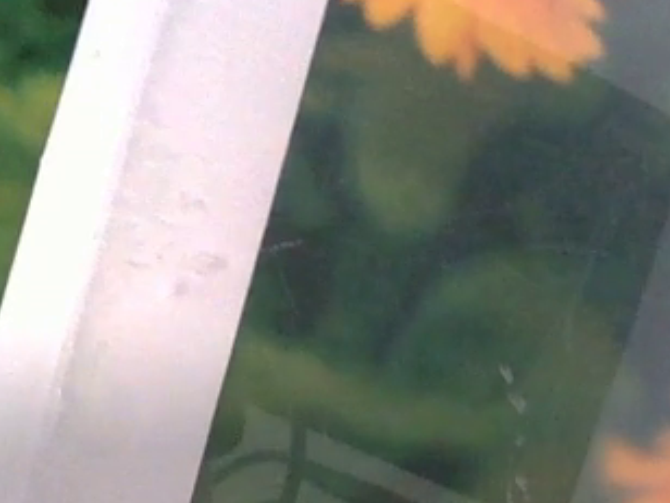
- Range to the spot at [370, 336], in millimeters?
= 108
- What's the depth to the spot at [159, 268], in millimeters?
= 103
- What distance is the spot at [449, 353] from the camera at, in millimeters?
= 110
